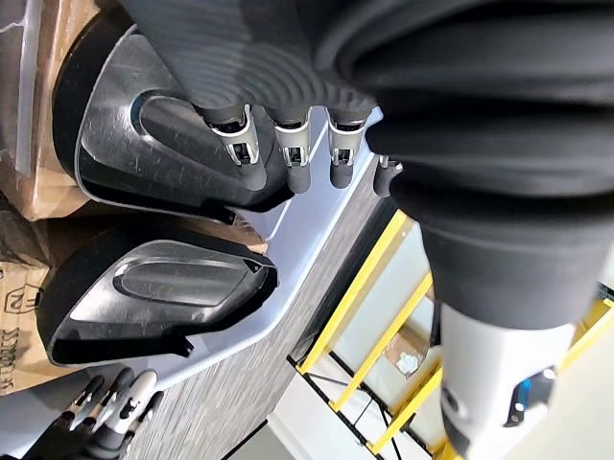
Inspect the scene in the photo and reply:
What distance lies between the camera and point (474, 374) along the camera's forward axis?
68 millimetres

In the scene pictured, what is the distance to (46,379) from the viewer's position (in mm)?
299

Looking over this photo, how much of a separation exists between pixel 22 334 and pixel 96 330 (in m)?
0.055

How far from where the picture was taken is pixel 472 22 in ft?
0.139

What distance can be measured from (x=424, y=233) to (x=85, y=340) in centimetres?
34.7

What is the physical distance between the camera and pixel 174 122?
304 mm

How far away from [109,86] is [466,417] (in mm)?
322

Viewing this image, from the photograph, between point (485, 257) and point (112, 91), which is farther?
point (112, 91)

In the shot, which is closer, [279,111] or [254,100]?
[254,100]

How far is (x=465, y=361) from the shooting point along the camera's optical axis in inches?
2.73

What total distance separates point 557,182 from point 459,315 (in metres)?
0.033

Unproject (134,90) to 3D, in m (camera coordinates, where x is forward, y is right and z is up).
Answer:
(0.264, -0.156, 0.137)

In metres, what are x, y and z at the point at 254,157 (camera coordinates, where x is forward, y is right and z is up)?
(0.151, -0.030, 0.045)

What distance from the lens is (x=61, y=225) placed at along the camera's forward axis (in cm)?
28.8

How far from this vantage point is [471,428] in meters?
0.074

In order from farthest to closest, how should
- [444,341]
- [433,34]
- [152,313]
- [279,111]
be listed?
1. [152,313]
2. [279,111]
3. [444,341]
4. [433,34]

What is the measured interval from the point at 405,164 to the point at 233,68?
0.053m

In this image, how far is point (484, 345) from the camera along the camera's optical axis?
0.065 m

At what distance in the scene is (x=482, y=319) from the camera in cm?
6.3

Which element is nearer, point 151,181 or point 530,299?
point 530,299

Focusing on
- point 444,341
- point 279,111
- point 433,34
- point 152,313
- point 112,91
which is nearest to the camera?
point 433,34

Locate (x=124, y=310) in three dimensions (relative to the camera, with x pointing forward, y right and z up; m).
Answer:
(0.313, -0.196, -0.065)

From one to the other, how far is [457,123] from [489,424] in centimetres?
6.7
